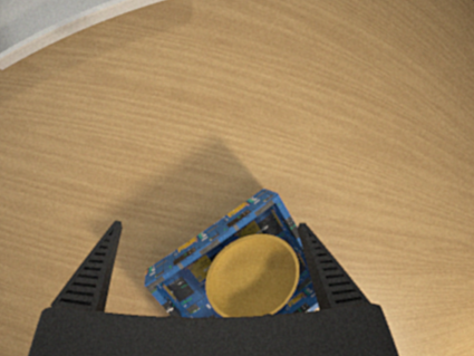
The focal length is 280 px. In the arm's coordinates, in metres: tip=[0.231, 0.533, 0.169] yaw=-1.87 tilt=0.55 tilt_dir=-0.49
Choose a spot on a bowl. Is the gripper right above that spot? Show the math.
Bowl: at (252, 277)
Where the gripper would land: (192, 198)
Gap right in the picture ≈ 0.058 m
Gap up in the picture ≈ -0.075 m
Picture right, in the arm's axes = (cos(yaw), sin(yaw)) = (cos(-1.87), sin(-1.87)) = (-0.295, -0.956)
Picture up, in the arm's axes = (-sin(yaw), cos(yaw)) = (0.956, -0.295)
Move = gap right · picture right + gap up · picture up = 0.058 · (-0.295, -0.956) + (-0.075) · (0.956, -0.295) = (-0.089, -0.033) m
Target = tip + move = (0.231, 0.533) + (-0.089, -0.033) = (0.142, 0.500) m
Length of the move = √((-0.089)² + (-0.033)²) = 0.095 m
Lined up (within 0.02 m)? 0.095 ≥ 0.02, so no
